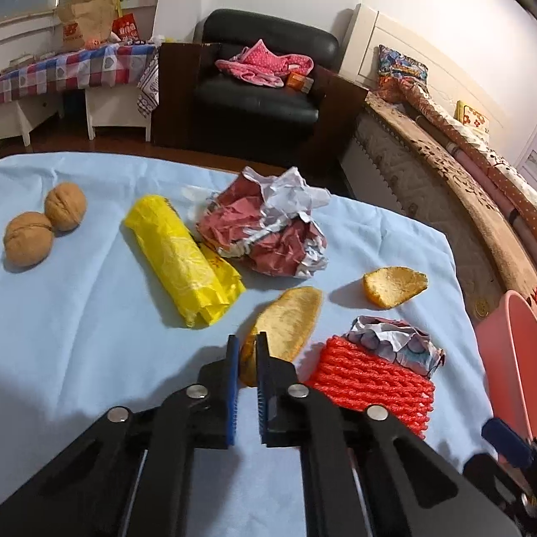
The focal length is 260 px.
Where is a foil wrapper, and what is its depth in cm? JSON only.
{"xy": [258, 221], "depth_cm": 15.4}
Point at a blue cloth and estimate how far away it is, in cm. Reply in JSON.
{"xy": [68, 329], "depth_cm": 11.8}
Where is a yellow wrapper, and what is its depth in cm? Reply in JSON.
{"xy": [202, 283], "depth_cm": 12.9}
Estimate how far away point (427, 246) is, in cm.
22.1
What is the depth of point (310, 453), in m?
0.052
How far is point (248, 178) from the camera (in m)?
0.154
